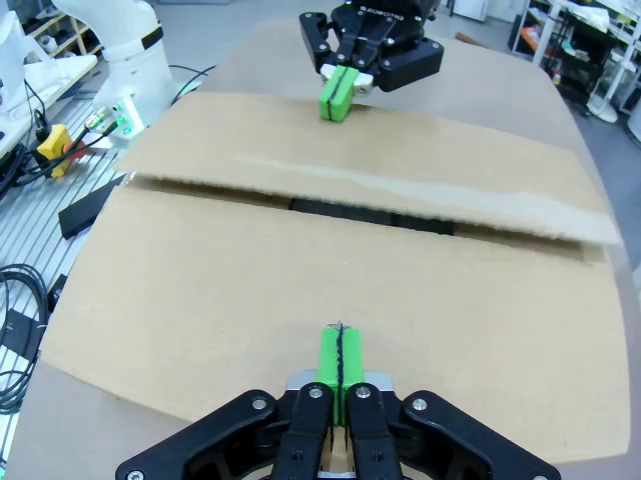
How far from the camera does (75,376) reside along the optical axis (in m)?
0.147

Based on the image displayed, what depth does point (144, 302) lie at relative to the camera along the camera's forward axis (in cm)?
16.9

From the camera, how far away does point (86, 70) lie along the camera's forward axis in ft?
2.368

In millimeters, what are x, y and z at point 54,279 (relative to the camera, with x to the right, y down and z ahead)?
(-413, 50, 453)

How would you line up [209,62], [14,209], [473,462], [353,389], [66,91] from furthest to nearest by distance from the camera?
1. [209,62]
2. [66,91]
3. [14,209]
4. [353,389]
5. [473,462]

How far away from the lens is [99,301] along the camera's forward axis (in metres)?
0.169

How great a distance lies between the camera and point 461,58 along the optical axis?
55.5 centimetres

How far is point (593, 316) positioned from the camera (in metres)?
0.165

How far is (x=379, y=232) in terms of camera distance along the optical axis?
8.05 inches

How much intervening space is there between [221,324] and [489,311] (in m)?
0.132

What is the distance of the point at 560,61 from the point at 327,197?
2.785 m

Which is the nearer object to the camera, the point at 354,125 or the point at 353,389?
the point at 353,389

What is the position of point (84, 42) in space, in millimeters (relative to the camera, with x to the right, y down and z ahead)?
(-1950, -1688, 2177)

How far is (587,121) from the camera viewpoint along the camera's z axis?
205.4cm

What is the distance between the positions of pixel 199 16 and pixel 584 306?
137.63 inches

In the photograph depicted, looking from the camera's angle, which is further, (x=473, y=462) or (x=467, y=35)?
(x=467, y=35)

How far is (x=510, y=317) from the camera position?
0.167 meters

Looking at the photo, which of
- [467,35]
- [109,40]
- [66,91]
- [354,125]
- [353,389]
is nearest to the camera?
[353,389]

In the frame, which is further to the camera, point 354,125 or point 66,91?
point 66,91

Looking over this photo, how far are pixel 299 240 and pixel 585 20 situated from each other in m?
2.680

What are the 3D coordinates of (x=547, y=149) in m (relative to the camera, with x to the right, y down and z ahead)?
(0.187, -0.081, 0.253)

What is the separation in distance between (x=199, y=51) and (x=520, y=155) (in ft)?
8.404
